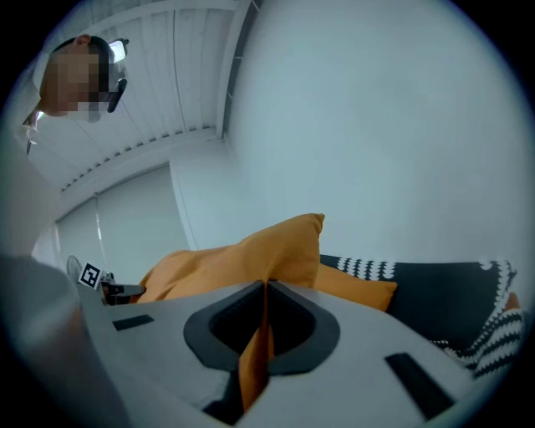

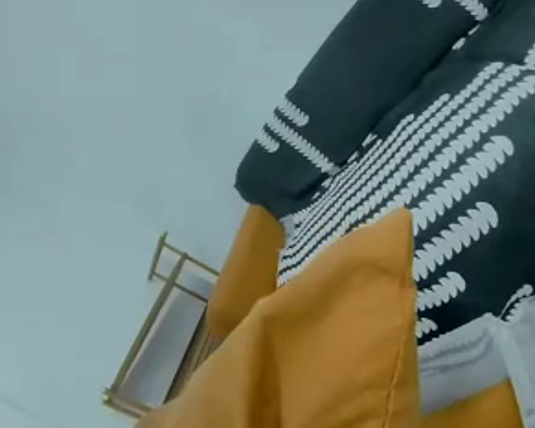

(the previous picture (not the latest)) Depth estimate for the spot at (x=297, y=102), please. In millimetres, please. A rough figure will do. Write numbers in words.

five hundred eighty millimetres

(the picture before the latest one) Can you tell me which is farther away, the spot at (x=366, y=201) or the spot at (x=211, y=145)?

the spot at (x=211, y=145)

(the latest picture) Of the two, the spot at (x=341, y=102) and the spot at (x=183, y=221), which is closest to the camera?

the spot at (x=341, y=102)

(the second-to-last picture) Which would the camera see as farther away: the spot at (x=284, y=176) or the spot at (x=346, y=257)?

the spot at (x=284, y=176)

